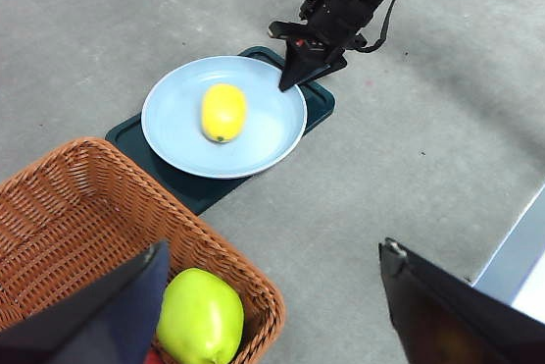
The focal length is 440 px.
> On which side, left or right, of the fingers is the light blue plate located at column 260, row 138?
Left for the light blue plate located at column 260, row 138.
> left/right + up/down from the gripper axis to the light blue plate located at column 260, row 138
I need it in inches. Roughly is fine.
The alignment correction needed for the light blue plate located at column 260, row 138 in the gripper's own frame is 1 inch left and 4 inches down.
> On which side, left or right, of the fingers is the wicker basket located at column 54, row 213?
Left for the wicker basket located at column 54, row 213.
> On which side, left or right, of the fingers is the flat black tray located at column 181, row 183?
Left for the flat black tray located at column 181, row 183.
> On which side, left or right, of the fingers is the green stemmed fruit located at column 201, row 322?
Left for the green stemmed fruit located at column 201, row 322.
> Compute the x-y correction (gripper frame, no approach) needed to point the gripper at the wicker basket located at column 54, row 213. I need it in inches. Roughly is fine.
The in-plane displacement from the gripper axis to the wicker basket located at column 54, row 213 amounts to 9 inches left and 6 inches down.
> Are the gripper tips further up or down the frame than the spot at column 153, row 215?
In the frame, the gripper tips appear further down.
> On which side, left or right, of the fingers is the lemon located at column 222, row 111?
Left for the lemon located at column 222, row 111.
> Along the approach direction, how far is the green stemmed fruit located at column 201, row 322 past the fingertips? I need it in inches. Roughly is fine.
7 inches along the approach axis.
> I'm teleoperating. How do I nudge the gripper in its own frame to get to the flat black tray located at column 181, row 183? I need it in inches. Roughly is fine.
In the end effector's own frame, reaching the flat black tray located at column 181, row 183 takes a move of 4 inches left, 5 inches down and 15 inches forward.
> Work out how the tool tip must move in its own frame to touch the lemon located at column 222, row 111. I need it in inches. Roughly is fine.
The hand-frame displacement from the fingertips to the lemon located at column 222, row 111 is 3 inches left, 2 inches down and 16 inches forward.
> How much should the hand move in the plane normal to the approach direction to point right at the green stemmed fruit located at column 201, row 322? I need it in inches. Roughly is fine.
The gripper should go 2 inches left and 6 inches down.
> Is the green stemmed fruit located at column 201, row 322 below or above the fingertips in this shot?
The green stemmed fruit located at column 201, row 322 appears below the fingertips in the shot.
